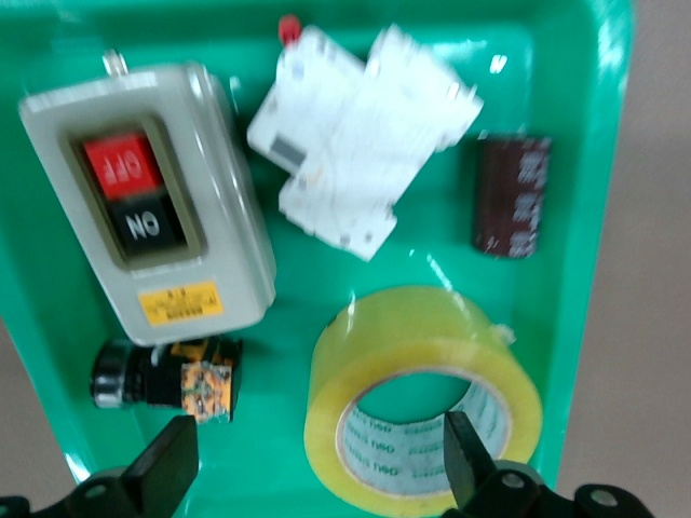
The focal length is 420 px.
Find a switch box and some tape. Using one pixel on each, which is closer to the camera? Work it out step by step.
Switch box: pixel (146, 230), depth ≈ 14.5 cm
Tape: pixel (423, 400), depth ≈ 24.5 cm
Compare the depths: 14.5 < 24.5
Closer to the camera: switch box
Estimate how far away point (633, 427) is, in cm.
25.6
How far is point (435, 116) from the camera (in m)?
0.151
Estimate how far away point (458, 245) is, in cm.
20.5
